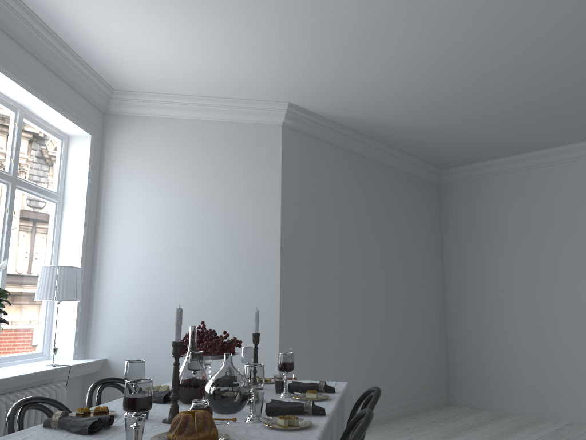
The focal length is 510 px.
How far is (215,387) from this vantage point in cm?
206

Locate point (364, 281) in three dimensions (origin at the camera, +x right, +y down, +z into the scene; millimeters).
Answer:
(847, 719, 5984)

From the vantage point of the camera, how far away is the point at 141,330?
4671 mm

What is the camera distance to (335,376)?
17.7ft

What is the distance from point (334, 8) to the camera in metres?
3.55

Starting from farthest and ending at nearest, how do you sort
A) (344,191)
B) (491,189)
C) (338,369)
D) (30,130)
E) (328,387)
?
(491,189), (344,191), (338,369), (30,130), (328,387)

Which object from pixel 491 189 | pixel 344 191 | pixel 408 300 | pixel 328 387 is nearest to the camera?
pixel 328 387

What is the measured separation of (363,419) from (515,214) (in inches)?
229

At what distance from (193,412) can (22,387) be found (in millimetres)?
2395

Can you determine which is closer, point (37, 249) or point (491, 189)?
point (37, 249)

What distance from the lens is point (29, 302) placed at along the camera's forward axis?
4.22 m

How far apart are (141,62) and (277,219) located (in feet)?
6.22

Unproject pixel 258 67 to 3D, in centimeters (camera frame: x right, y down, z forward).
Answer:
(-30, -132, 441)

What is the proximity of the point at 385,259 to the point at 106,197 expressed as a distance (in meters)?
3.38

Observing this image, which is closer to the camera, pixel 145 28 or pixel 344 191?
pixel 145 28

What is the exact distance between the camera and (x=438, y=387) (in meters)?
6.96

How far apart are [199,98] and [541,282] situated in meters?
4.80

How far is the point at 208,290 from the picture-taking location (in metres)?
4.83

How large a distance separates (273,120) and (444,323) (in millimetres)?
4053

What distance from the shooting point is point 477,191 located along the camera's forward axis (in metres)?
7.24

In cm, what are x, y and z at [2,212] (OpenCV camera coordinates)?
(-223, -6, 389)

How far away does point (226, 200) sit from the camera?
5.01m

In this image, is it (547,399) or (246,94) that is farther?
(547,399)
